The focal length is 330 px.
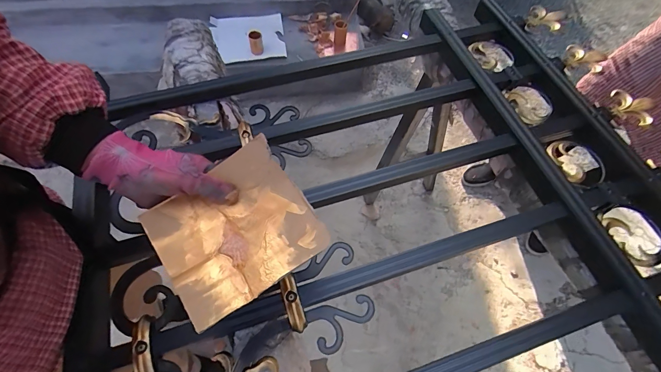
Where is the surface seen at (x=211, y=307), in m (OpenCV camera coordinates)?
(-0.113, 0.115, 0.314)

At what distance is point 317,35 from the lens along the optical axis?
1.390 meters

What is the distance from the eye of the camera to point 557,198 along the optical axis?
1.705 feet

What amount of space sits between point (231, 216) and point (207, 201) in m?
0.031

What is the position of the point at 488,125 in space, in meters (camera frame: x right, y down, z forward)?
(0.301, -0.115, 0.635)

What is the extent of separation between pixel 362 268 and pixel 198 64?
0.490 meters

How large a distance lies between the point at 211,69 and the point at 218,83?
5.4cm

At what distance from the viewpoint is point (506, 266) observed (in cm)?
119.4

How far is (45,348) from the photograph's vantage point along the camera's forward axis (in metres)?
0.347

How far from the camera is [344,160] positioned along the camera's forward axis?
1387 mm

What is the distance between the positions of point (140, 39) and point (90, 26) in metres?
0.183

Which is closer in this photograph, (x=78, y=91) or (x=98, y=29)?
(x=78, y=91)

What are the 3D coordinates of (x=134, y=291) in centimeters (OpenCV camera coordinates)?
(-25.7, 13.8, 43.7)

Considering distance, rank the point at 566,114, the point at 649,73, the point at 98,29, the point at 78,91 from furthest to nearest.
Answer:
1. the point at 98,29
2. the point at 649,73
3. the point at 566,114
4. the point at 78,91

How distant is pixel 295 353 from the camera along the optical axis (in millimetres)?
440

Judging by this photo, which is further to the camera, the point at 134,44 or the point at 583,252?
the point at 134,44

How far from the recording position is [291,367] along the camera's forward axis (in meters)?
0.423

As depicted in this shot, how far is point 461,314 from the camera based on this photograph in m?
1.118

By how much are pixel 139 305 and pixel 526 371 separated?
114.0 centimetres

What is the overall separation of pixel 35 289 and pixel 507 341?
1.713 feet

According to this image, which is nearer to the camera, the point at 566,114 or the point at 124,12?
the point at 566,114

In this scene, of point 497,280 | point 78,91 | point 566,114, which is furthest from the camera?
point 497,280

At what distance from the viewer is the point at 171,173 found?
322mm
